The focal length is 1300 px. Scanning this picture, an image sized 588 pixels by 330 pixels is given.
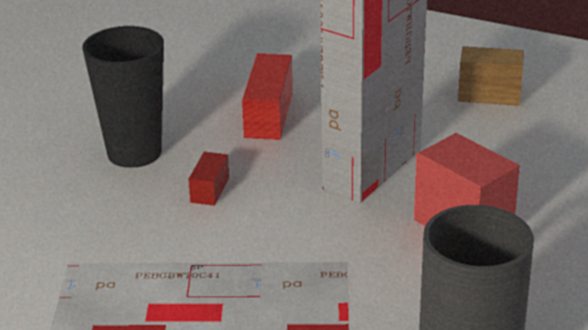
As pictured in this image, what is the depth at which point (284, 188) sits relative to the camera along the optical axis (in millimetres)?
1061

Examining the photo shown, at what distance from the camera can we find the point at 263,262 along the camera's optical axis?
979mm

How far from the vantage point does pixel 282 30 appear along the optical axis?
1.29 meters

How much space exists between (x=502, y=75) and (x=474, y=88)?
28 millimetres

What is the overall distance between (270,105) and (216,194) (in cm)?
10.5

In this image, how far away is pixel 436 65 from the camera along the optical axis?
1229 mm

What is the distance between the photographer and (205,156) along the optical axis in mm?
1060

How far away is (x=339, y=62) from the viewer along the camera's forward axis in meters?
0.98

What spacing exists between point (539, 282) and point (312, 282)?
0.17 metres

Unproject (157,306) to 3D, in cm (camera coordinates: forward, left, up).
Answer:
(93.7, 9.8, -10.2)

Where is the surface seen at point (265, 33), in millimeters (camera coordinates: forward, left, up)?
(1291, 28, 131)

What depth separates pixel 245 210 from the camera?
1.04 metres

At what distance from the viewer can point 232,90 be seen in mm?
1197

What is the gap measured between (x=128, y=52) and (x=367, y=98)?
0.720ft
